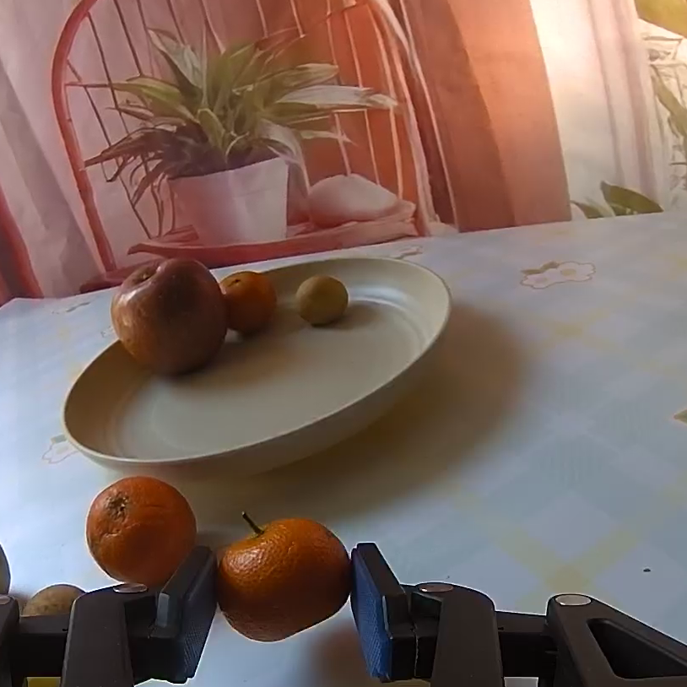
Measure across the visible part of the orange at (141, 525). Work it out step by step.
Physical span ~ 3.7 cm
Endpoints: (105, 571), (173, 488)
Span in pixels = sqrt((173 - 105)**2 + (571 - 488)**2) = 107 px
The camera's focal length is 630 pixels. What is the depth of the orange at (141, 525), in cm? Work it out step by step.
Distance from the camera = focal length * physical span / span in pixels = 630 * 3.7 / 107 = 21.8 cm
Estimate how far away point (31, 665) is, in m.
0.09
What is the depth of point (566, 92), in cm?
45.3
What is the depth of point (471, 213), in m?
0.55
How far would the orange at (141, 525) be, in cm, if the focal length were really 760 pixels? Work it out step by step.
Distance from the camera = focal length * physical span / span in pixels = 760 * 3.7 / 107 = 26.3 cm
